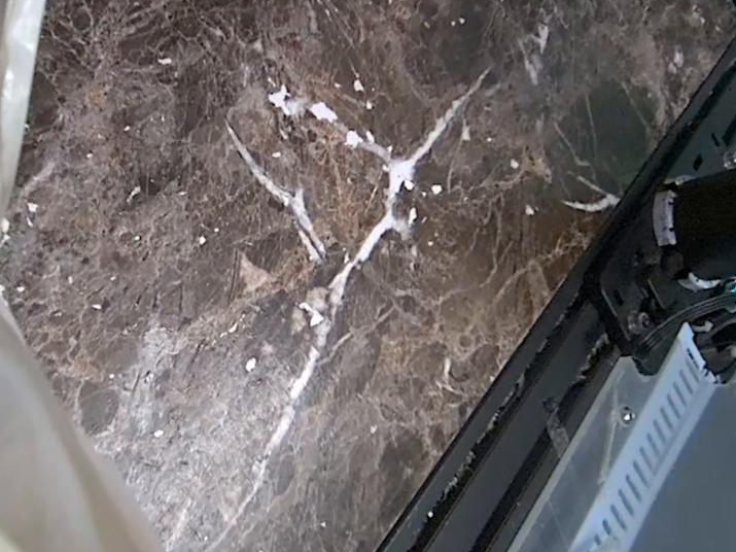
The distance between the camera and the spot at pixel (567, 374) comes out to 41.7cm.
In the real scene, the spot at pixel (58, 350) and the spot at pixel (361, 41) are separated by 21.0cm, point to point.
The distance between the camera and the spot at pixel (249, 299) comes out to 29.0cm.
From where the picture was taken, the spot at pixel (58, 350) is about 23.4cm away.
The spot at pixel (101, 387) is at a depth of 24.3cm.
